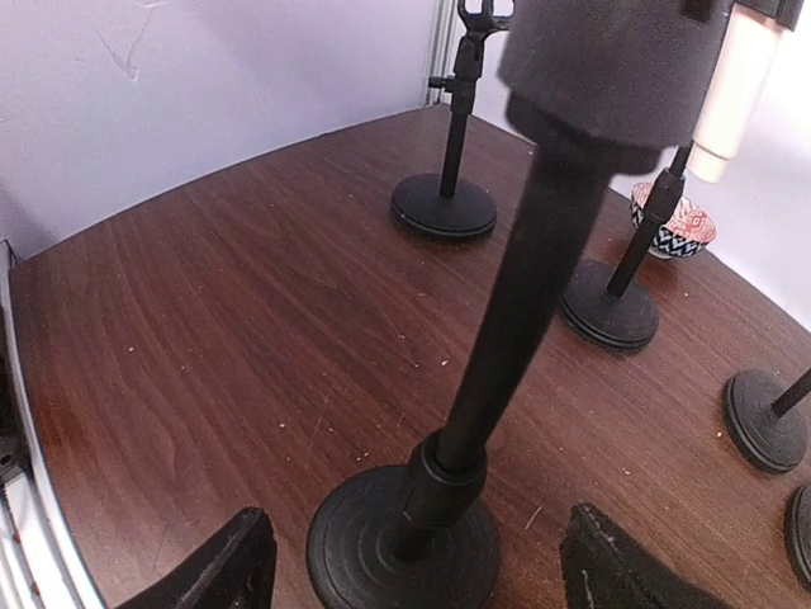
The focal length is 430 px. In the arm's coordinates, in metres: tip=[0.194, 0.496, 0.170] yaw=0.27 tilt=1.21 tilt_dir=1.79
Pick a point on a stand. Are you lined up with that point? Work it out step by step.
Stand: pixel (764, 424)
Going straight down, the gripper lands at: (390, 595)
Gap right in the image ≈ 0.324 m
Gap up in the image ≈ 0.093 m
Image right, in the arm's axes = (cos(yaw), sin(yaw)) = (cos(0.27), sin(0.27)) = (0.964, 0.267)
Image up, in the arm's axes = (-sin(yaw), cos(yaw)) = (-0.267, 0.964)
Move = gap right · image right + gap up · image up = 0.324 · (0.964, 0.267) + 0.093 · (-0.267, 0.964) = (0.288, 0.176) m
Target = tip + move = (0.194, 0.496) + (0.288, 0.176) = (0.482, 0.672) m
Length of the move = √(0.288² + 0.176²) = 0.338 m
Lined up (within 0.02 m)? 0.338 ≥ 0.02, so no
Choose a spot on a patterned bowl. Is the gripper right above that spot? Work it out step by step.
Patterned bowl: pixel (668, 246)
Going straight down, the gripper lands at: (390, 595)
Gap right in the image ≈ 0.297 m
Gap up in the image ≈ 0.309 m
Image right, in the arm's axes = (cos(yaw), sin(yaw)) = (cos(0.27), sin(0.27)) = (0.964, 0.267)
Image up, in the arm's axes = (-sin(yaw), cos(yaw)) = (-0.267, 0.964)
Move = gap right · image right + gap up · image up = 0.297 · (0.964, 0.267) + 0.309 · (-0.267, 0.964) = (0.204, 0.377) m
Target = tip + move = (0.194, 0.496) + (0.204, 0.377) = (0.398, 0.873) m
Length of the move = √(0.204² + 0.377²) = 0.429 m
Lined up (within 0.02 m)? 0.429 ≥ 0.02, so no
